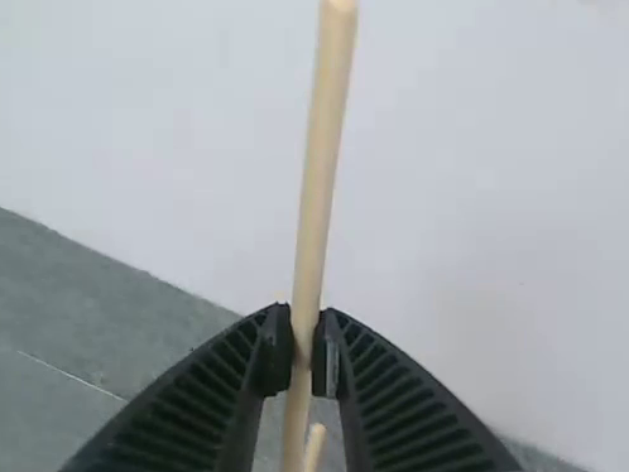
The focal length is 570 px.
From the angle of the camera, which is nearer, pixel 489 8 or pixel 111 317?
pixel 489 8

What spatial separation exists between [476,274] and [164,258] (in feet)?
0.85

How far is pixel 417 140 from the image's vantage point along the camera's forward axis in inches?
14.53

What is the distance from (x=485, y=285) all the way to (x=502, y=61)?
16.9 cm

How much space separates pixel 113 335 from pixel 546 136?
339 millimetres

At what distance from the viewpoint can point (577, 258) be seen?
0.38m

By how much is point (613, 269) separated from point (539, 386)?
12.9 cm

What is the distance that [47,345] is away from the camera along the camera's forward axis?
42.2 centimetres

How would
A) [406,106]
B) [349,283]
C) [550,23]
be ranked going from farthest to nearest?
[349,283], [406,106], [550,23]

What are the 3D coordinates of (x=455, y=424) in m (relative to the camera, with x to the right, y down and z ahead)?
(0.022, 0.029, 0.089)

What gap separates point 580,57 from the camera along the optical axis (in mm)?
310

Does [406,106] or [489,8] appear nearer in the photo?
[489,8]

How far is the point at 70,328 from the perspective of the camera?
437 millimetres

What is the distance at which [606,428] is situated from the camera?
1.516 ft

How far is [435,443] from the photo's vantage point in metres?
0.09

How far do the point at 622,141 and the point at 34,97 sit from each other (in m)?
0.41

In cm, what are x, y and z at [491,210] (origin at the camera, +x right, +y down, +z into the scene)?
(12.1, -1.8, 38.1)

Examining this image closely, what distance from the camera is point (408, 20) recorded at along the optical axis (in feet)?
1.07

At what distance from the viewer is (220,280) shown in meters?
0.49

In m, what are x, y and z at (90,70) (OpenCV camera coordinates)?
(-0.161, -0.120, 0.416)

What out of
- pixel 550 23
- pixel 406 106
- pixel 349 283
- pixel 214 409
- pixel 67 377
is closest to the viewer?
pixel 214 409

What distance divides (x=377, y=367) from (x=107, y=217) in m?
0.43

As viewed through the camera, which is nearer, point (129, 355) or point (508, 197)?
point (508, 197)
